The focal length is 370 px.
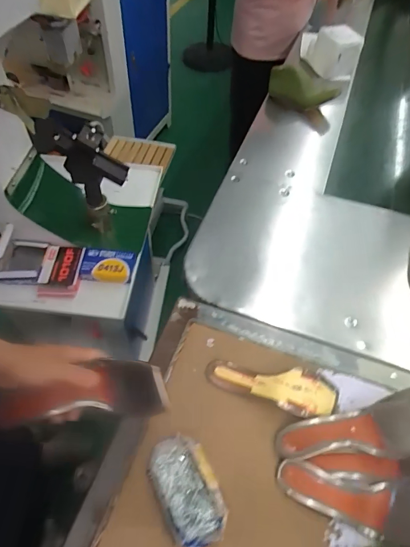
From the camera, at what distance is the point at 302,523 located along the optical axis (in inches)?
20.81

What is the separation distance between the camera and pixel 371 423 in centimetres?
56.6

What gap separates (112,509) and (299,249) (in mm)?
593

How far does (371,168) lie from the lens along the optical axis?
1040 mm

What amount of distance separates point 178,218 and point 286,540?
1386mm

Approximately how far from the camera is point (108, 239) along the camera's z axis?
97.9 cm

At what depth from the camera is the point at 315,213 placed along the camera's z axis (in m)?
0.892

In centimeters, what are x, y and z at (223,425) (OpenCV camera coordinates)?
(3.1, 25.7, 62.6)

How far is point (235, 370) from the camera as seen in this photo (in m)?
0.620

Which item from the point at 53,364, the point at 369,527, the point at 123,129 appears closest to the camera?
the point at 53,364

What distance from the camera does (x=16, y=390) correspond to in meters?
0.439

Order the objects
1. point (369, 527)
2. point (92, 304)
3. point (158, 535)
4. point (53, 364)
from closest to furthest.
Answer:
point (53, 364) → point (369, 527) → point (158, 535) → point (92, 304)

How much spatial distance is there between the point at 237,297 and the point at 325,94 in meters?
0.706

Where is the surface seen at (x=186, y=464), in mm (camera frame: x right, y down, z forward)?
(-28, 277, 540)

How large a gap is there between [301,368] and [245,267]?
25.1cm

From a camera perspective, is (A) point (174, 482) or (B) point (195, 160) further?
(B) point (195, 160)

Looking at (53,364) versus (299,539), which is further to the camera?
(299,539)

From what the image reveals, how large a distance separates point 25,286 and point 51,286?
0.178ft

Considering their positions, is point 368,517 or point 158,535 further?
point 158,535

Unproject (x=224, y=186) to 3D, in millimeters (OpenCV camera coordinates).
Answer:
(50, -221, 926)

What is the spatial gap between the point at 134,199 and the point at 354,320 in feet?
2.073

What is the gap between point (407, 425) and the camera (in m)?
0.518

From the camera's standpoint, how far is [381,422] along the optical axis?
0.544 meters
